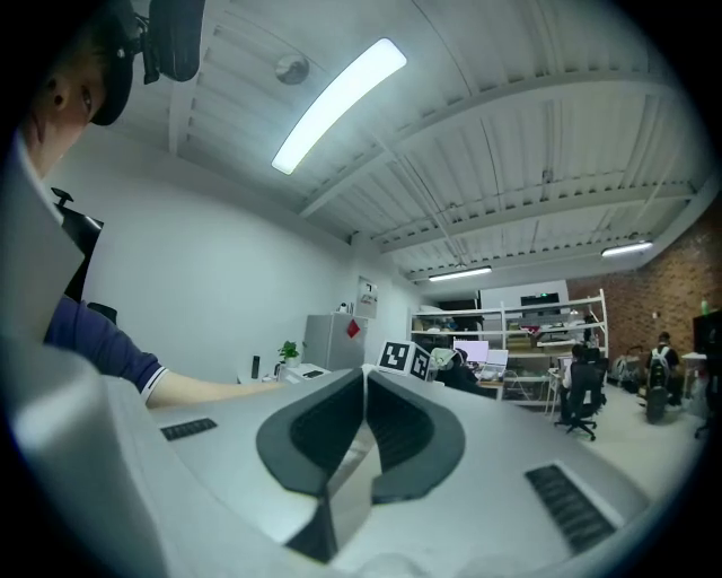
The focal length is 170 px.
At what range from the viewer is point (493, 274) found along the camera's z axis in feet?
10.416

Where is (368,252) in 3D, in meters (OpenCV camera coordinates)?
(0.084, -0.557, 2.697)

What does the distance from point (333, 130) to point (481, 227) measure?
2.018 meters

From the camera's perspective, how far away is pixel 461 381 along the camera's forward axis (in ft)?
4.972

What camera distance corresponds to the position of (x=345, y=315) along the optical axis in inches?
68.22

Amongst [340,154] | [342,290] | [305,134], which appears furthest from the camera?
[342,290]

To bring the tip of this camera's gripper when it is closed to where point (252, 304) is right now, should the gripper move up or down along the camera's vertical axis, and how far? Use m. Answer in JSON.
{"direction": "down", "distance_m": 0.124}

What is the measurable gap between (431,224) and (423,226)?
0.122 m

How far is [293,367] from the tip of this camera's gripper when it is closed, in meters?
1.332

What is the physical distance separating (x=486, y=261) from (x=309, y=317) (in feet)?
11.377

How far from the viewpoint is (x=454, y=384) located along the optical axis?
60.83 inches

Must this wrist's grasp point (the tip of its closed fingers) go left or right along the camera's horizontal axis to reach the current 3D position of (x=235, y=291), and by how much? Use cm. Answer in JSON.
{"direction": "left", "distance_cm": 124.4}

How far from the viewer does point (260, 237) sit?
1.662 meters

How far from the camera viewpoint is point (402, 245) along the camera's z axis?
106.00 inches

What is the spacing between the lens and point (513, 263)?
2639mm

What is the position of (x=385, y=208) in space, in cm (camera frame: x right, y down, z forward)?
(28.9, -102.5, 208.6)

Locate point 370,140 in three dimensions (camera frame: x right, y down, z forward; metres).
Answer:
(0.065, -1.281, 1.214)

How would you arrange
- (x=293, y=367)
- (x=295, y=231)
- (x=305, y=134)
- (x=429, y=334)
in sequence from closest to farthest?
(x=305, y=134) → (x=293, y=367) → (x=295, y=231) → (x=429, y=334)

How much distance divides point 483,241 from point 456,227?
30.76 inches

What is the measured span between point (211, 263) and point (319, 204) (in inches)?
51.07

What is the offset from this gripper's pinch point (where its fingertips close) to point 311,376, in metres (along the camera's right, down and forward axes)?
(-0.332, 0.541, 0.916)

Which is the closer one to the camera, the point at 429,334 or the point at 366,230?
the point at 366,230

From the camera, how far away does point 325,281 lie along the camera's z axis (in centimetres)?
226.4

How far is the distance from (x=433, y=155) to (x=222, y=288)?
233.3 cm

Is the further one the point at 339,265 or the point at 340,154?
the point at 339,265

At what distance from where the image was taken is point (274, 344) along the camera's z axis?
5.423ft

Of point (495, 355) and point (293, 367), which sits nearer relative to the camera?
point (293, 367)
